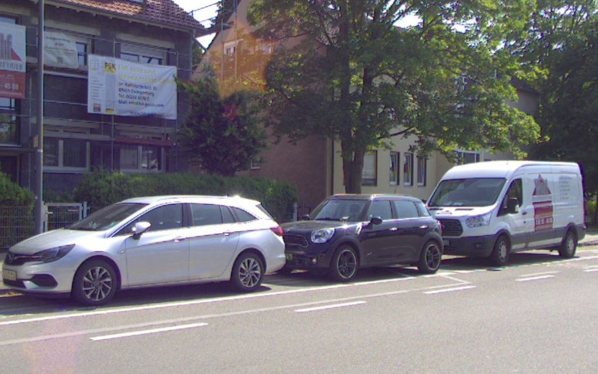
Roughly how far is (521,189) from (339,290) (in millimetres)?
8298

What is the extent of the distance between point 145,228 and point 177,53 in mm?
14533

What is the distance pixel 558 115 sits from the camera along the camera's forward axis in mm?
38050

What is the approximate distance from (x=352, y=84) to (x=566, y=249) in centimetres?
1116

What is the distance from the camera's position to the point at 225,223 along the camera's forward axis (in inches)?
400

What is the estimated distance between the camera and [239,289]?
31.4 feet

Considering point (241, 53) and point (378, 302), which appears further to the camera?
point (241, 53)

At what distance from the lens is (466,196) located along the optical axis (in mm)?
16305

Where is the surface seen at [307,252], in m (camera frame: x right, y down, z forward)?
(0.12, 1.12, 11.63)

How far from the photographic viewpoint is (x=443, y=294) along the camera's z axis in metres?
9.82

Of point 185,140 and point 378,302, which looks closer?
point 378,302

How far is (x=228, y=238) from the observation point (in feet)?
32.2

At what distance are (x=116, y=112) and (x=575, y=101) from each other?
89.8 ft

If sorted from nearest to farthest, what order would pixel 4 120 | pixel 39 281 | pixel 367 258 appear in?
1. pixel 39 281
2. pixel 367 258
3. pixel 4 120

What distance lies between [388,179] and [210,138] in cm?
1547

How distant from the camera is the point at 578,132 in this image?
37081mm

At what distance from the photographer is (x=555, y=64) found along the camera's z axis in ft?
132

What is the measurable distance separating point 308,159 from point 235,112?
11189 millimetres

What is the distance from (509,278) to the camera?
12.2 meters

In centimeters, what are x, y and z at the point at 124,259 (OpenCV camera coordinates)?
(-239, 96, 851)

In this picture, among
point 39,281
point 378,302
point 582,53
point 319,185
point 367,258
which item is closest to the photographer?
point 39,281

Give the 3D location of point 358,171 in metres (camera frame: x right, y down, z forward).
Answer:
(2.59, -0.67, 30.05)
